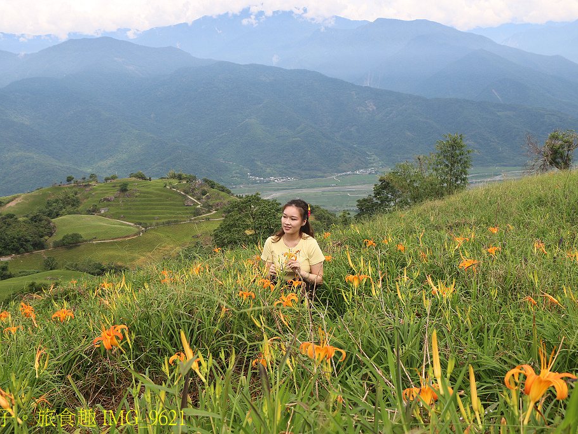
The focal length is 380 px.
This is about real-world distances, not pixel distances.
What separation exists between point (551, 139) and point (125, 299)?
31.1 m

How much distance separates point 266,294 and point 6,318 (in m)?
1.78

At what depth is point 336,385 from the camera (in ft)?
4.17

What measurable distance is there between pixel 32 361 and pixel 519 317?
2.27 meters

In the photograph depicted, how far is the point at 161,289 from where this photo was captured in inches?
97.9

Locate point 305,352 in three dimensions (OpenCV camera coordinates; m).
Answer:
(0.06, 0.47, 1.30)

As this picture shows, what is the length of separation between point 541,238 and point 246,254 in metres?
3.16

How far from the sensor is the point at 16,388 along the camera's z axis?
4.13 feet

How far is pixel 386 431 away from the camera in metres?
0.76

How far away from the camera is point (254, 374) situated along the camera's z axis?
1.83 meters

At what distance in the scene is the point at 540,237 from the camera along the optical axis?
3635mm

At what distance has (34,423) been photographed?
4.65 feet

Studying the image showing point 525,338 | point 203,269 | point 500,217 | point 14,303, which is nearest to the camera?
point 525,338

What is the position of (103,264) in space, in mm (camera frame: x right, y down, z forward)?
(-23284, 5950, 47423)

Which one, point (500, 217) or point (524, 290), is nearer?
point (524, 290)

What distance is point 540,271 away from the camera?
223cm

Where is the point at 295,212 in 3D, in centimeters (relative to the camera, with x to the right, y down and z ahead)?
(6, -4, 362)

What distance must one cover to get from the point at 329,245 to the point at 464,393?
299 cm

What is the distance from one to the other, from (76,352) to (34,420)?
1.66ft

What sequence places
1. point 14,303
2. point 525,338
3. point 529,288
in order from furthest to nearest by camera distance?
point 14,303, point 529,288, point 525,338

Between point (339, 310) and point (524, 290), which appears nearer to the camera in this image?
point (524, 290)

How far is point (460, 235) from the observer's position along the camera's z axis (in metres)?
3.80

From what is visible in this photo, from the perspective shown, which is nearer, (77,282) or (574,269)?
(574,269)
